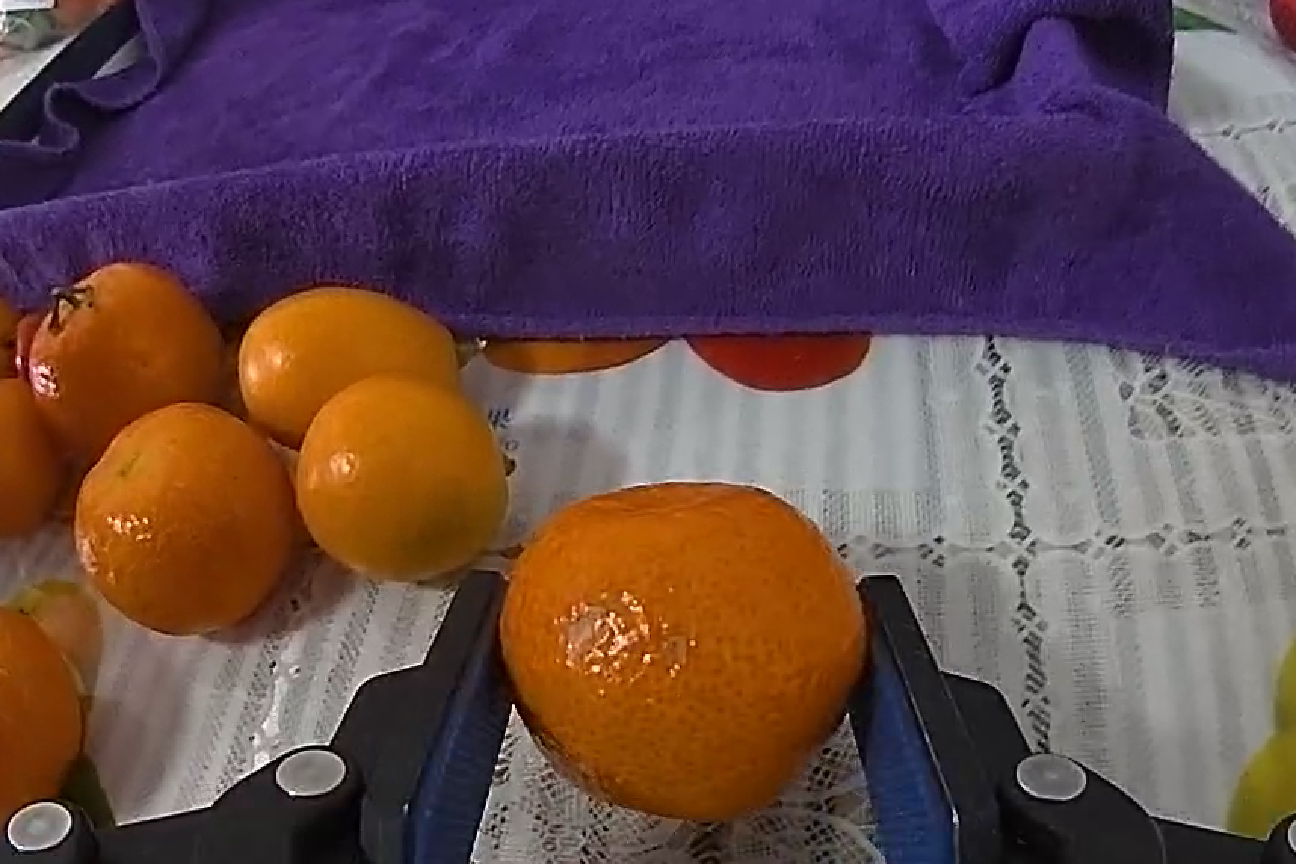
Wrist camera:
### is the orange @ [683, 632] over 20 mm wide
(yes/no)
yes

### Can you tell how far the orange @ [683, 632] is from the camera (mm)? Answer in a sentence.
The camera is separated from the orange @ [683, 632] by 94 mm.

